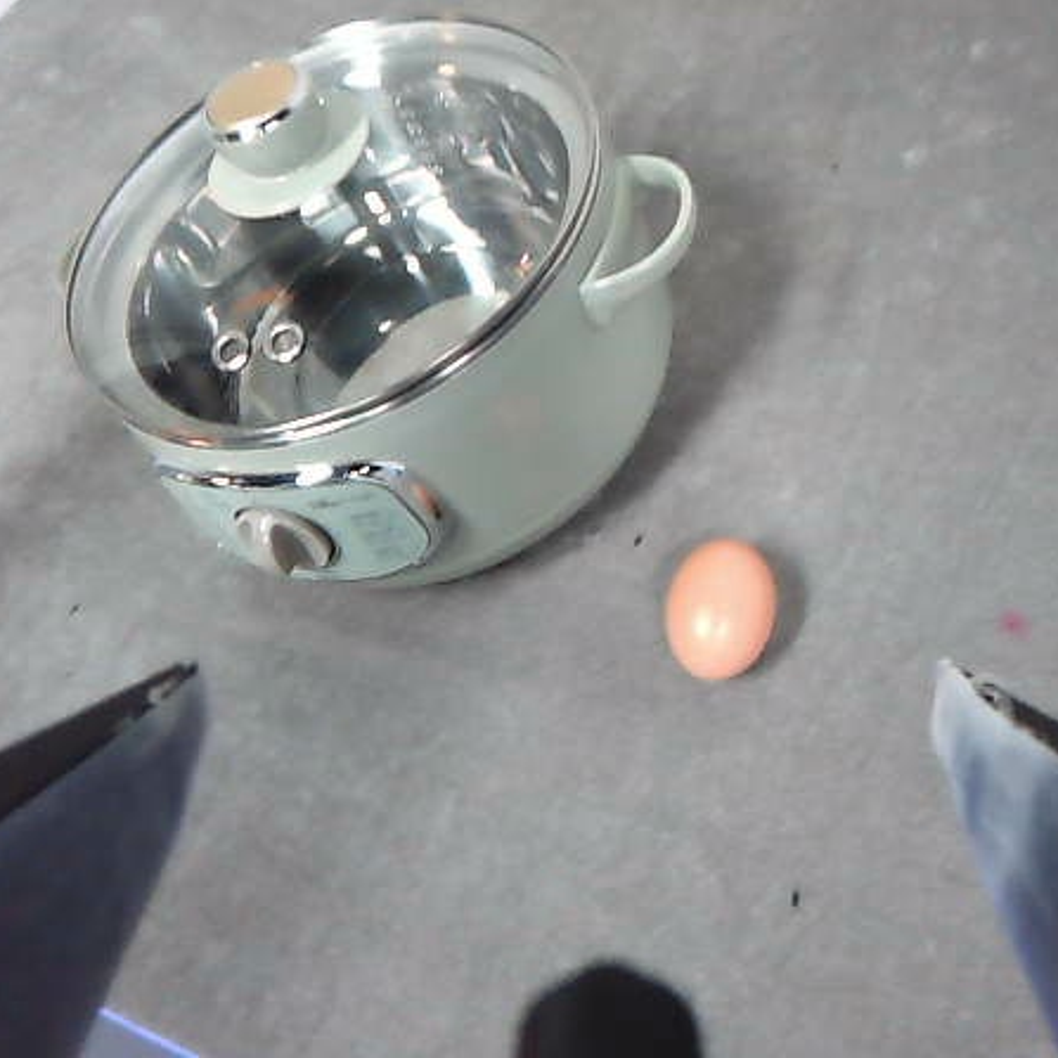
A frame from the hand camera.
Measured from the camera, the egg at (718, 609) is 40.5 cm away.
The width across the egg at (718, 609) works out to 4.4 cm.
